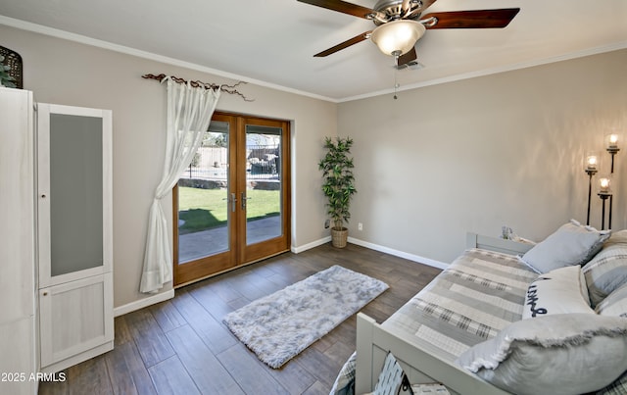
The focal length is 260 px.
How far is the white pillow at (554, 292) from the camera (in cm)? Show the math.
Opposite edges: (522, 312), (595, 312)
Actual span ≈ 39.6 cm
Apparent span = 595 - 522 = 73 px
Distance from the camera = focal length · actual span / apparent span = 260 · 39.6 / 73 = 141.0 cm
